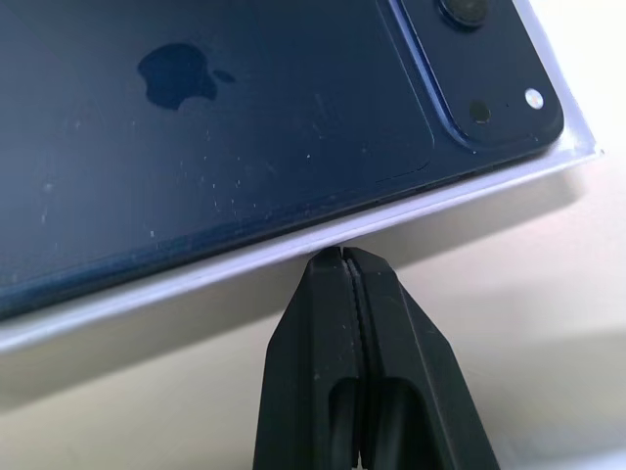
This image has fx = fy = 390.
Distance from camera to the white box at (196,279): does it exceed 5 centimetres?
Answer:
yes
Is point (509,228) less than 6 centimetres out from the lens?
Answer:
no
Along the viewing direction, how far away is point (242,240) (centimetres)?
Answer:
8.3
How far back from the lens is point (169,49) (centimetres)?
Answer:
8.8
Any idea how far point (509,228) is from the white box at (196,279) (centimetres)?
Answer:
10.7
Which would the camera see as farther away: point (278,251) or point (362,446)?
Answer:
point (278,251)
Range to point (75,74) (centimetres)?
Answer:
8.3
